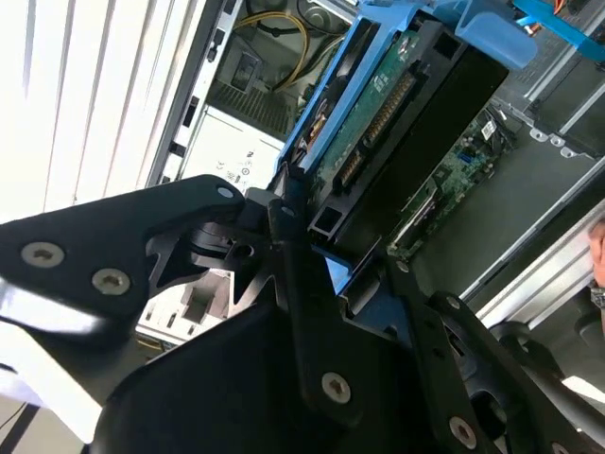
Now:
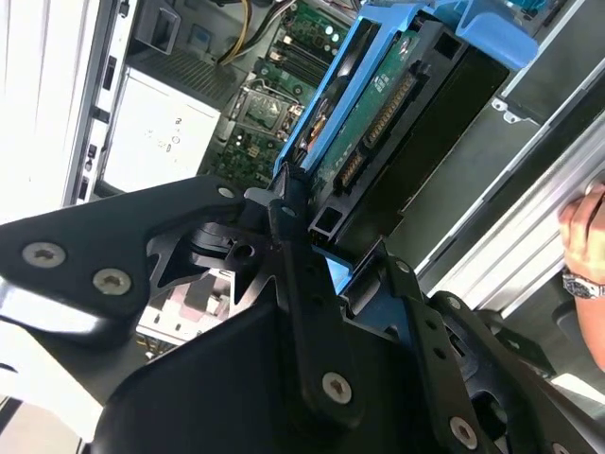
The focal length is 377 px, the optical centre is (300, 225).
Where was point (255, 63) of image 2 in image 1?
[305, 90]
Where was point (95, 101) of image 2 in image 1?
[174, 137]
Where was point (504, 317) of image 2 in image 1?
[531, 328]
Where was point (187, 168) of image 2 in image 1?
hidden
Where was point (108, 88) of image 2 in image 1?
[187, 125]
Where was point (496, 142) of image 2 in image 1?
[543, 170]
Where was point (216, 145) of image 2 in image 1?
hidden
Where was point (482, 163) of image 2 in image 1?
[530, 190]
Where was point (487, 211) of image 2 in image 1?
[539, 238]
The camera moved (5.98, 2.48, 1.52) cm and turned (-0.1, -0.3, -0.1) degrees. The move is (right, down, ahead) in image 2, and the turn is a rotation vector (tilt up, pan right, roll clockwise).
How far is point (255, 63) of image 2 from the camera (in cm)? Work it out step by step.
Same point in image 1: (305, 90)
Lens distortion: small
Corrected for the turn = (305, 90) rotated by (0.1, 0.3, 0.1) degrees = (307, 89)
Parallax in x = 307 - 255 = 52 px
Pixels from centre = 307 - 300 = 7 px
Depth = (focal length * move right - pixels from centre * move ahead) / parallax = (377 * 5.98 - 7 * 1.52) / 52 = (2254.46 - 10.64) / 52 = 2243.82 / 52 = 43.2 cm
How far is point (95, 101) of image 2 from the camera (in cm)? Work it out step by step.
Same point in image 1: (174, 137)
Lens distortion: small
Corrected for the turn = (174, 137) rotated by (0.1, 0.3, 0.1) degrees = (176, 136)
Parallax in x = 176 - 95 = 81 px
Pixels from centre = 176 - 300 = -124 px
Depth = (focal length * move right - pixels from centre * move ahead) / parallax = (377 * 5.98 - (-124) * 1.52) / 81 = (2254.46 - (-188.48)) / 81 = 2442.94 / 81 = 30.2 cm
